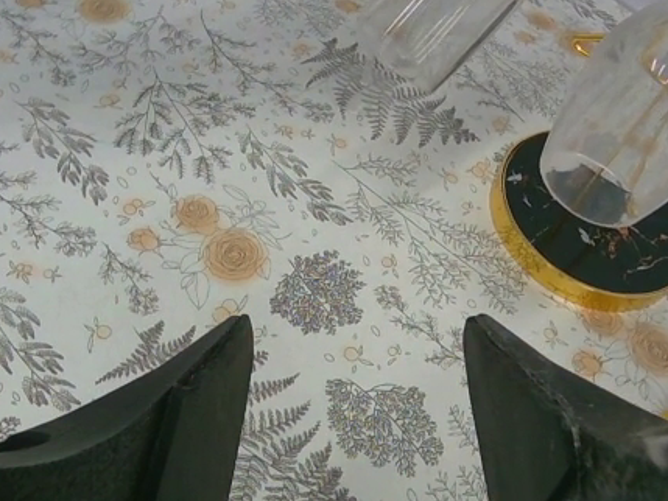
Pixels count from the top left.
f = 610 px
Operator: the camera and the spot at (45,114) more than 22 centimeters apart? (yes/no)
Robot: yes
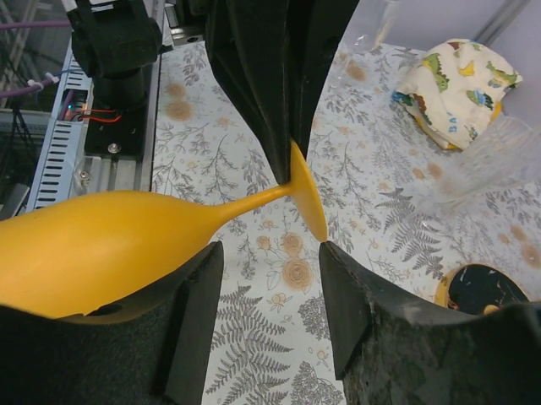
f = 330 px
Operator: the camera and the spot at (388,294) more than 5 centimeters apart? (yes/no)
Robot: yes
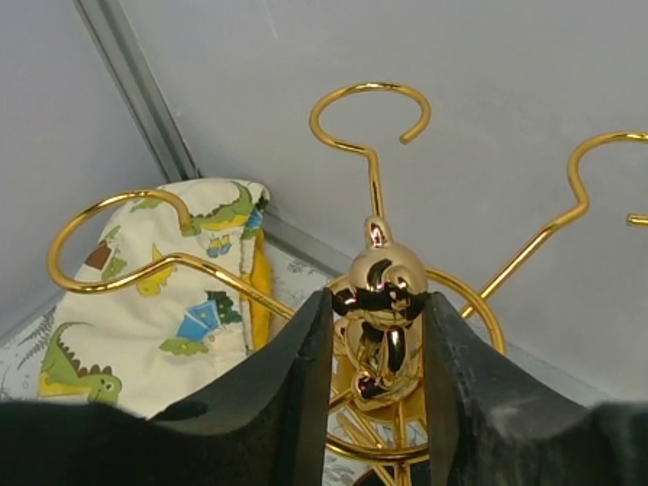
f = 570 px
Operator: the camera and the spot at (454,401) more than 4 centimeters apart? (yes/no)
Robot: yes
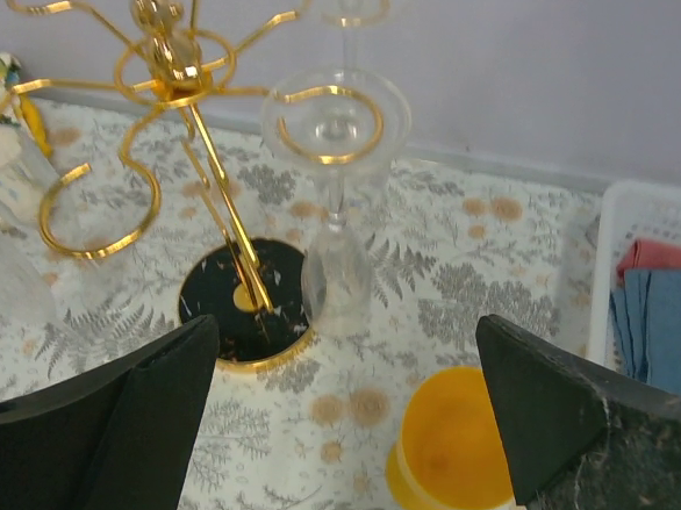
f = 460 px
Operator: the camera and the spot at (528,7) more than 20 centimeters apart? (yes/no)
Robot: yes
